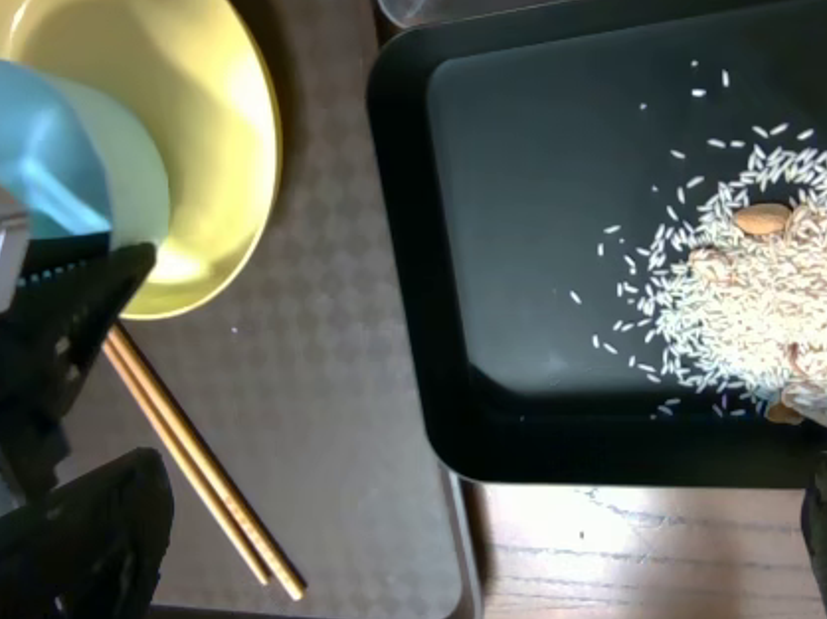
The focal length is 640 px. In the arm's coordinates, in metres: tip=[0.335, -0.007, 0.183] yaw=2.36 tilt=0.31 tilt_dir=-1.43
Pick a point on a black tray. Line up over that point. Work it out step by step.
Black tray: pixel (521, 145)
Where the gripper would land: (591, 249)
Gap right in the picture ≈ -0.031 m
Gap up in the picture ≈ 0.043 m
Picture right, in the arm's axes = (cos(yaw), sin(yaw)) = (cos(2.36), sin(2.36)) = (-0.710, 0.704)
Picture up, in the arm's axes = (-sin(yaw), cos(yaw)) = (-0.704, -0.710)
Move = gap right × picture right + gap up × picture up = -0.031 × (-0.710, 0.704) + 0.043 × (-0.704, -0.710) = (-0.008, -0.052) m
Goal = tip + move = (0.335, -0.007) + (-0.008, -0.052) = (0.327, -0.059) m
Length of the move = √((-0.008)² + (-0.052)²) = 0.053 m
Lined up before moving (within 0.02 m)? 0.053 ≥ 0.02, so no
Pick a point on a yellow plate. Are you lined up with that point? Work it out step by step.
Yellow plate: pixel (91, 4)
Where the gripper would land: (591, 249)
Gap right in the picture ≈ -0.241 m
Gap up in the picture ≈ 0.106 m
Picture right, in the arm's axes = (cos(yaw), sin(yaw)) = (cos(2.36), sin(2.36)) = (-0.710, 0.704)
Picture up, in the arm's axes = (-sin(yaw), cos(yaw)) = (-0.704, -0.710)
Move = gap right × picture right + gap up × picture up = -0.241 × (-0.710, 0.704) + 0.106 × (-0.704, -0.710) = (0.096, -0.245) m
Goal = tip + move = (0.335, -0.007) + (0.096, -0.245) = (0.431, -0.252) m
Length of the move = √(0.096² + (-0.245)²) = 0.263 m
Lined up (within 0.02 m)? 0.263 ≥ 0.02, so no
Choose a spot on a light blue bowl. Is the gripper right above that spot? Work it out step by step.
Light blue bowl: pixel (46, 135)
Where the gripper would land: (591, 249)
Gap right in the picture ≈ -0.269 m
Gap up in the picture ≈ 0.045 m
Picture right, in the arm's axes = (cos(yaw), sin(yaw)) = (cos(2.36), sin(2.36)) = (-0.710, 0.704)
Picture up, in the arm's axes = (-sin(yaw), cos(yaw)) = (-0.704, -0.710)
Move = gap right × picture right + gap up × picture up = -0.269 × (-0.710, 0.704) + 0.045 × (-0.704, -0.710) = (0.159, -0.221) m
Goal = tip + move = (0.335, -0.007) + (0.159, -0.221) = (0.494, -0.228) m
Length of the move = √(0.159² + (-0.221)²) = 0.272 m
Lined up (within 0.02 m)? 0.272 ≥ 0.02, so no
